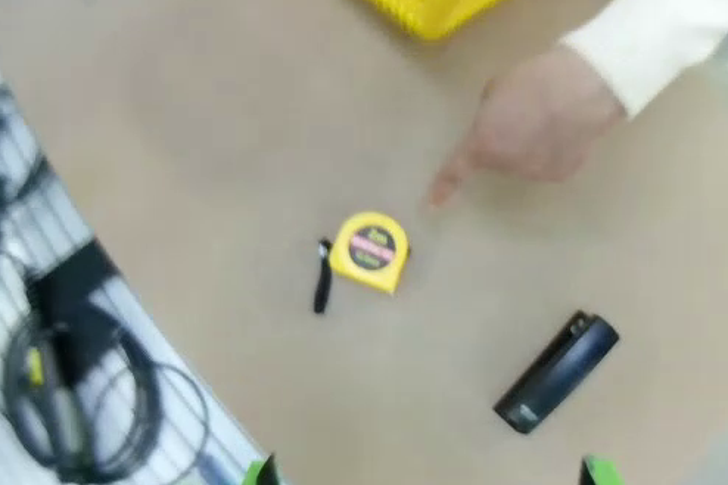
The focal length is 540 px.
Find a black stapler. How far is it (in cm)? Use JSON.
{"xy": [587, 338], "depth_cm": 40.9}
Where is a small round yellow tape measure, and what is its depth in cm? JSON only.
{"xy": [370, 246], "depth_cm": 42.9}
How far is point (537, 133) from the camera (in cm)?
35.2
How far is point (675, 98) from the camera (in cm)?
50.2
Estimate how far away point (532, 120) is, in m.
0.348
